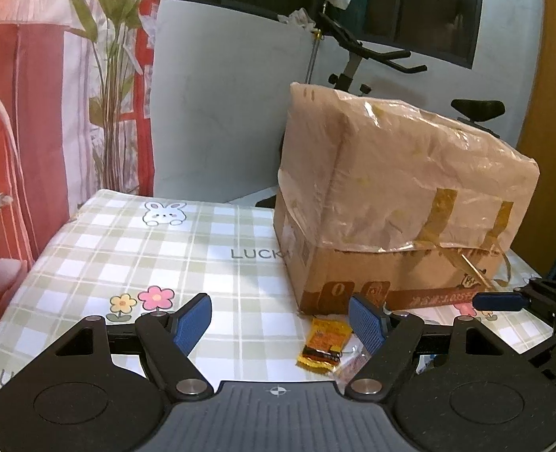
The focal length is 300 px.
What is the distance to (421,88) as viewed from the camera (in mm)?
1261

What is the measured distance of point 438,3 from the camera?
108.3cm

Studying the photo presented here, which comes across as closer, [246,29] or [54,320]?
[54,320]

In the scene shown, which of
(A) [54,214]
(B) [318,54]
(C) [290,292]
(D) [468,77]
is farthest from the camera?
(B) [318,54]

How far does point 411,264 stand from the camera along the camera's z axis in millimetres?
293

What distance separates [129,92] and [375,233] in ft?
2.000

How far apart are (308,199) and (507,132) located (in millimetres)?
1353

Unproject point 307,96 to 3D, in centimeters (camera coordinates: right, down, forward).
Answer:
(3.0, -13.1, 27.9)

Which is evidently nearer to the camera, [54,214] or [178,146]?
[54,214]

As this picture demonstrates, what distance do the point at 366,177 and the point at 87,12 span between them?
1.660 feet

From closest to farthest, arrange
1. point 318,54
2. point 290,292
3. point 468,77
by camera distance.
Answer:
point 290,292 → point 468,77 → point 318,54

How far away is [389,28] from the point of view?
1.345m

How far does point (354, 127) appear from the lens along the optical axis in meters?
0.211

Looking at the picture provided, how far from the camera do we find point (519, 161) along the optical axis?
241 mm

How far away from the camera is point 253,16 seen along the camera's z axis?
1.135 meters

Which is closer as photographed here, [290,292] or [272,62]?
[290,292]

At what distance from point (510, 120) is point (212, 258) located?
143.7 centimetres

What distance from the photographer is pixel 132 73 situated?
1.818 feet

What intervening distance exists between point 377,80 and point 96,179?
56.54 inches

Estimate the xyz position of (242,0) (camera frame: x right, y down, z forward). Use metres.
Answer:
(-0.178, -1.116, 1.154)

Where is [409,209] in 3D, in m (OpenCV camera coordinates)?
(0.121, -0.015, 0.254)

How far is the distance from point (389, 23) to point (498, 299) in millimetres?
1734

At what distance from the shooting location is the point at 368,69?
1407 mm
